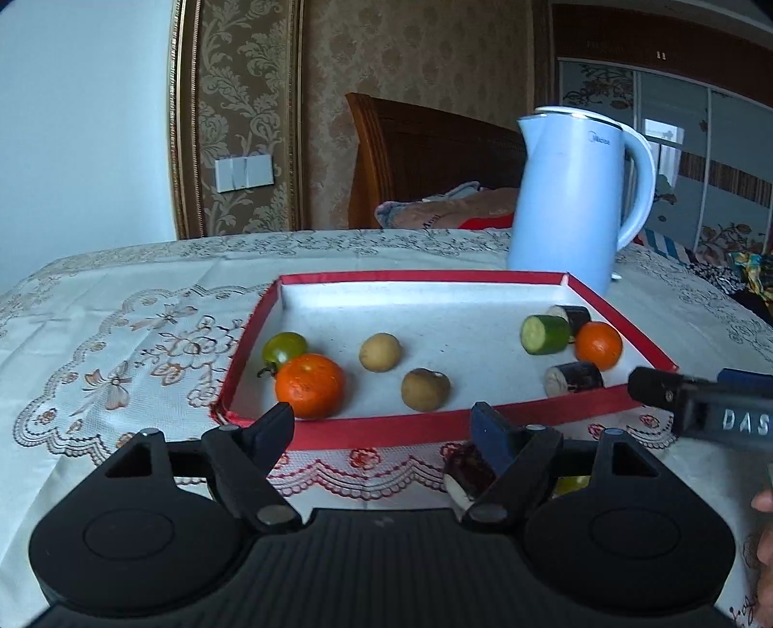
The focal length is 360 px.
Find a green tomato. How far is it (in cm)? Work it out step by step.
Location: (285, 345)
Endpoints: (263, 359), (303, 337)
Apparent size = √((303 − 263)² + (359 − 337)²) = 46 px
Physical size ≈ 3.2 cm
Depth = focal length × physical size / apparent size = 360 × 3.2 / 46 = 25.0 cm
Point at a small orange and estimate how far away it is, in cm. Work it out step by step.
Location: (309, 382)
Endpoints: (275, 386), (344, 386)
Apparent size = 344 − 275 = 69 px
Physical size ≈ 4.1 cm
Depth = focal length × physical size / apparent size = 360 × 4.1 / 69 = 21.4 cm
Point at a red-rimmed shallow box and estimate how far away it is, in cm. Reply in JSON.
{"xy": [454, 323], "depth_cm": 32.5}
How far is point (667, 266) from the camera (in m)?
0.566
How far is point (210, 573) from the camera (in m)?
0.041
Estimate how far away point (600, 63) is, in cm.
231.8
